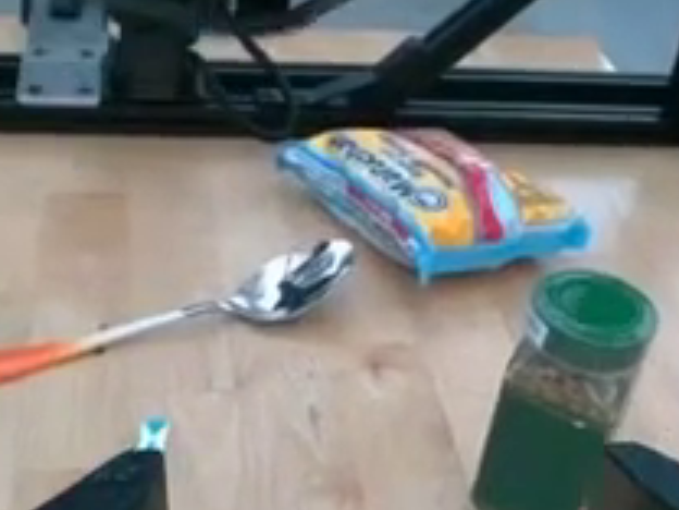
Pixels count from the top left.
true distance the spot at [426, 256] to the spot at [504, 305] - 5.6 centimetres
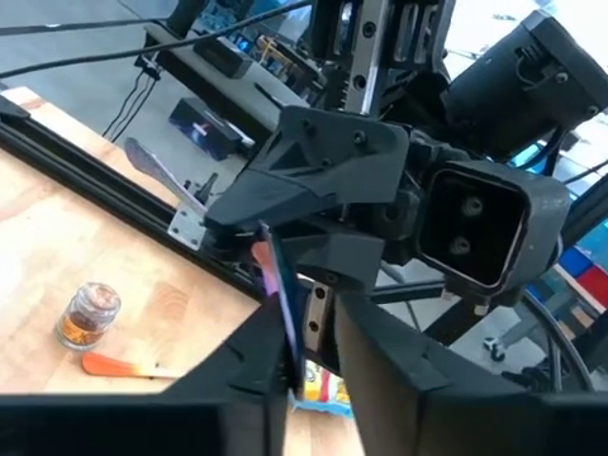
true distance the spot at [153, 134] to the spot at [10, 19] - 123.3 centimetres
